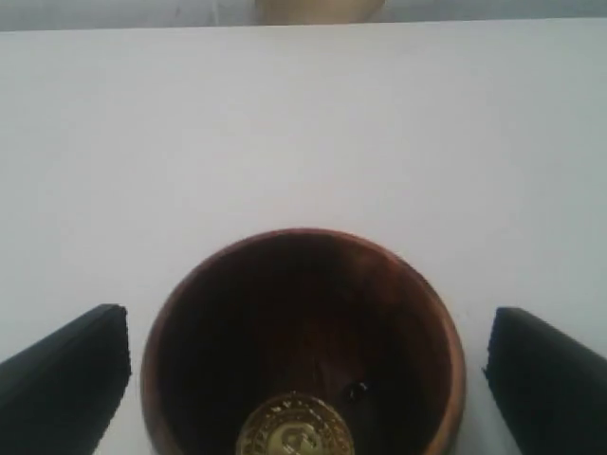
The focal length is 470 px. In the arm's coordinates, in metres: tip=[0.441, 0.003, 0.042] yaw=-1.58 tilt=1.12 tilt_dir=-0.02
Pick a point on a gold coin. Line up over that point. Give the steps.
Gold coin: pixel (294, 424)
Going straight down, the gripper lands at: (303, 400)
Gap right in the picture ≈ -0.003 m
Gap up in the picture ≈ -0.007 m
Picture right, in the arm's axes = (cos(yaw), sin(yaw)) = (cos(-1.58), sin(-1.58)) = (-0.009, -1.000)
Picture up, in the arm's axes = (-sin(yaw), cos(yaw)) = (1.000, -0.009)
Move = gap right × picture right + gap up × picture up = -0.003 × (-0.009, -1.000) + (-0.007) × (1.000, -0.009) = (-0.007, 0.003) m
Target = tip + move = (0.441, 0.003) + (-0.007, 0.003) = (0.434, 0.006) m
Length of the move = √((-0.007)² + 0.003²) = 0.008 m
Lined up before the move (within 0.02 m)? 0.008 < 0.02, so yes
